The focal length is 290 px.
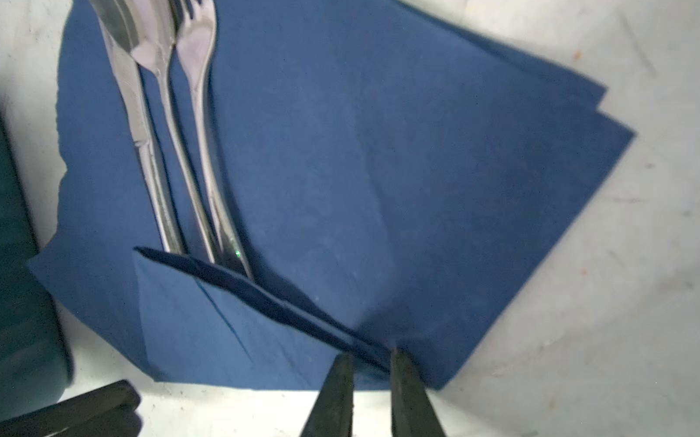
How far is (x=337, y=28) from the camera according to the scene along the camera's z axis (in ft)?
0.268

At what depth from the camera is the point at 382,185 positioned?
0.276ft

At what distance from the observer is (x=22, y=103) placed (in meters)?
0.181

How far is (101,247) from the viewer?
16.5 cm

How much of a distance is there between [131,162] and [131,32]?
5.2 cm

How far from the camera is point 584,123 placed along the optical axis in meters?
0.060

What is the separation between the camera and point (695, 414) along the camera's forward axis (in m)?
0.065

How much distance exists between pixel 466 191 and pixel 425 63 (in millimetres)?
33

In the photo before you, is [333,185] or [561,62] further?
[333,185]

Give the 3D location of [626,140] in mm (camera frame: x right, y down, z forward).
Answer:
(60, -16, 58)

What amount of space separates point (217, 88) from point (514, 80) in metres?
0.096

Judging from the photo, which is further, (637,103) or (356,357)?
(356,357)

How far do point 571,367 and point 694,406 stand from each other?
0.024 metres

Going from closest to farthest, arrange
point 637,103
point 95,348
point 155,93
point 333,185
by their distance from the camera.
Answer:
1. point 637,103
2. point 333,185
3. point 155,93
4. point 95,348

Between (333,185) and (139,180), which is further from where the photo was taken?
(139,180)

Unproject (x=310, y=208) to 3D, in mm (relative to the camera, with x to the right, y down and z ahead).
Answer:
(-13, -3, 98)

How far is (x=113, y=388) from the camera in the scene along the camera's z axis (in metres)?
0.148

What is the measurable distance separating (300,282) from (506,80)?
0.085 metres

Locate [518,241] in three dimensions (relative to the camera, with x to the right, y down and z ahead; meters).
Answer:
(0.042, 0.005, 0.071)

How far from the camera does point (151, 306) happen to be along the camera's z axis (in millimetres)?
147

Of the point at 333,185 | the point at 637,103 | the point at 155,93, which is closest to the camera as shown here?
the point at 637,103

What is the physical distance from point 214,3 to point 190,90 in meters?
0.030

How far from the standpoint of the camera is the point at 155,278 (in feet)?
0.460
